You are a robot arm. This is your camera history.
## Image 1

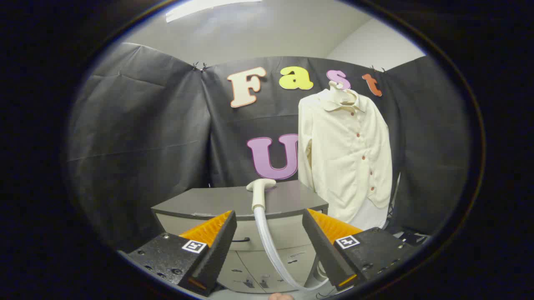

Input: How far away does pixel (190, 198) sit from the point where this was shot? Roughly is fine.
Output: Around 16 inches
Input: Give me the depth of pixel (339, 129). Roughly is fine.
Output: Around 17 inches
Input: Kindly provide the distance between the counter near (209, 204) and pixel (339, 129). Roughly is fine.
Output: Around 20 inches
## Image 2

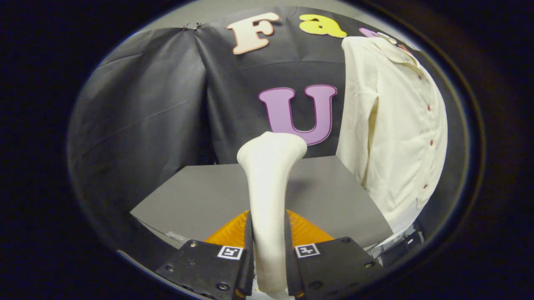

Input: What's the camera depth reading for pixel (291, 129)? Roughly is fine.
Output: Around 23 inches
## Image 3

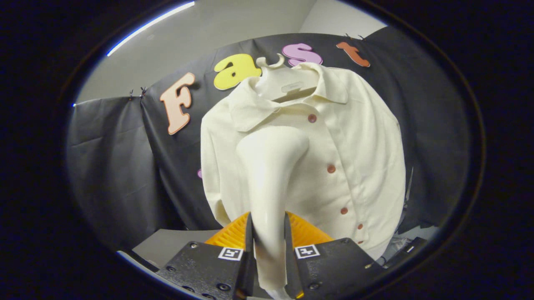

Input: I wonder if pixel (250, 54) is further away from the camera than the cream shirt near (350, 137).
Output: Yes
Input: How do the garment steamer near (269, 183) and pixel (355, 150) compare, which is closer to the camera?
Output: The garment steamer near (269, 183)
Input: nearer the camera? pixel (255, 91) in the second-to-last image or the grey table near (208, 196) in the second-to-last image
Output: The grey table near (208, 196) in the second-to-last image
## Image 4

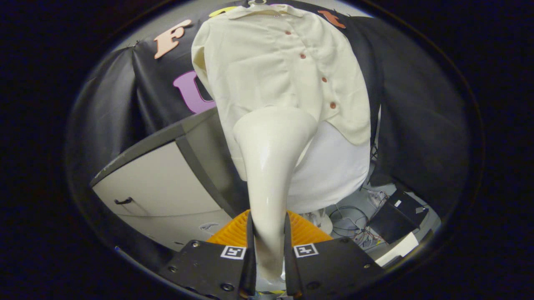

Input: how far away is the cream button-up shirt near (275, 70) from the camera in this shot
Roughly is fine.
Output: Around 9 inches
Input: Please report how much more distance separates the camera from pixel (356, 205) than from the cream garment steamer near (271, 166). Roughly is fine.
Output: Around 33 inches
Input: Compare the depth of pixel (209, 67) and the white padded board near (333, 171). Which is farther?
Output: The white padded board near (333, 171)
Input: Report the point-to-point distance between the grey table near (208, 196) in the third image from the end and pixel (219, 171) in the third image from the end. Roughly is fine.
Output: Around 5 inches
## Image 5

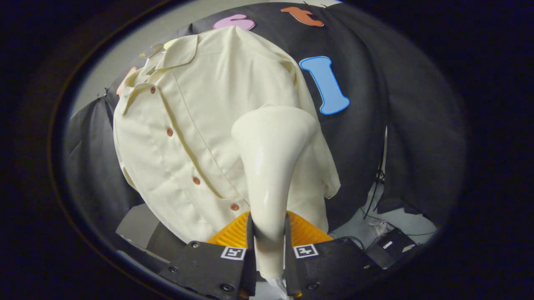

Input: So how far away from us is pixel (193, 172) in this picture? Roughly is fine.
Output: Around 7 inches
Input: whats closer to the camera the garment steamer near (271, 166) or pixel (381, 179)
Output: The garment steamer near (271, 166)
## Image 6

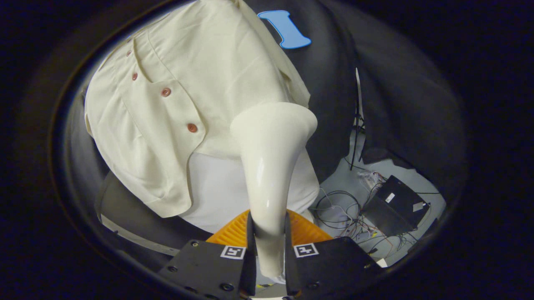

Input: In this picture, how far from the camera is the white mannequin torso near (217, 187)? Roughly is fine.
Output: Around 9 inches
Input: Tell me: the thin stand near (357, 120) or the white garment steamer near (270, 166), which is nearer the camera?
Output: The white garment steamer
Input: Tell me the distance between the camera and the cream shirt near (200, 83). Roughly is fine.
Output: Around 6 inches
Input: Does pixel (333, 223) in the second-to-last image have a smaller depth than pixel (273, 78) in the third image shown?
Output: No
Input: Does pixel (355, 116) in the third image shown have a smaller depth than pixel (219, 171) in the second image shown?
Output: Yes
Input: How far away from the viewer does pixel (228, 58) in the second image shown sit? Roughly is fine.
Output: Around 16 inches
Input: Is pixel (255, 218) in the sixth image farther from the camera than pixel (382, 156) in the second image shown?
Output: No
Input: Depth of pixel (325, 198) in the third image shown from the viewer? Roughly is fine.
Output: Around 8 inches
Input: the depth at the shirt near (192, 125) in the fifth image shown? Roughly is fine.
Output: Around 7 inches
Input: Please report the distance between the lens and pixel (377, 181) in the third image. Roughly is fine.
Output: Around 8 inches
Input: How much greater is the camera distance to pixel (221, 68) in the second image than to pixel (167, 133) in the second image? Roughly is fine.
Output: Around 3 inches
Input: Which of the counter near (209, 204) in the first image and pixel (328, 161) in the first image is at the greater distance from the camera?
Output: Pixel (328, 161) in the first image
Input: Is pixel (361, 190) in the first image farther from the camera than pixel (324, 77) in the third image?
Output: Yes
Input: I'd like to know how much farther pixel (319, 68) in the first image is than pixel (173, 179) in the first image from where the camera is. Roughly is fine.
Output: Around 11 inches
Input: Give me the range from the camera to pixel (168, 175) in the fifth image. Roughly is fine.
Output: Around 8 inches
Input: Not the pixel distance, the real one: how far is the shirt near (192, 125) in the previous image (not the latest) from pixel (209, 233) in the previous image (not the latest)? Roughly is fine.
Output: Around 10 inches
